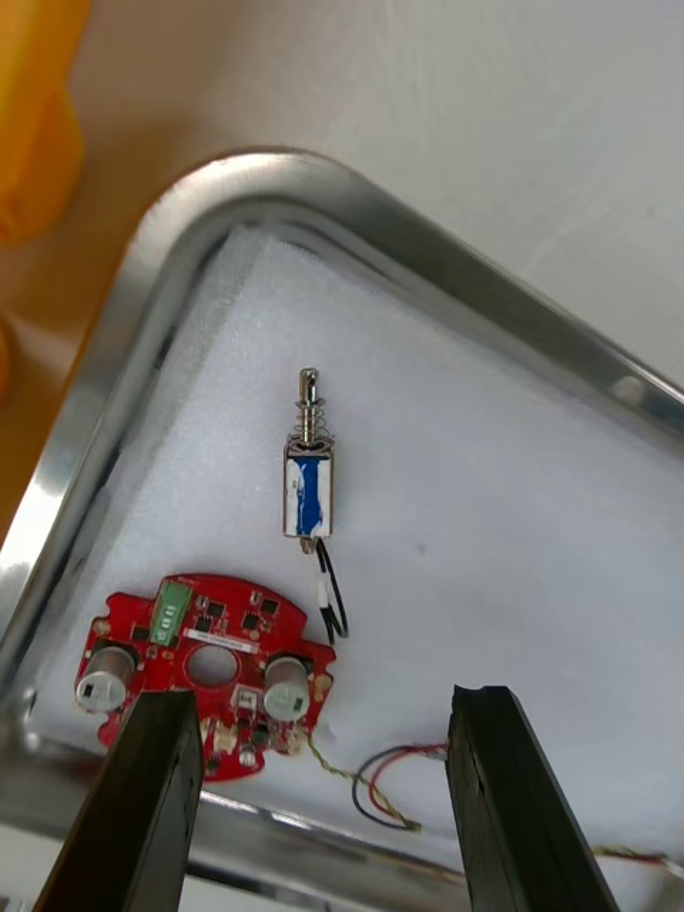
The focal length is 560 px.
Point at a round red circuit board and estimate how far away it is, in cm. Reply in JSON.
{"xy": [200, 670], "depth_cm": 20.9}
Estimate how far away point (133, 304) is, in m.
0.14
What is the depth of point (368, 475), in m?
0.19
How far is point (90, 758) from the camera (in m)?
0.23
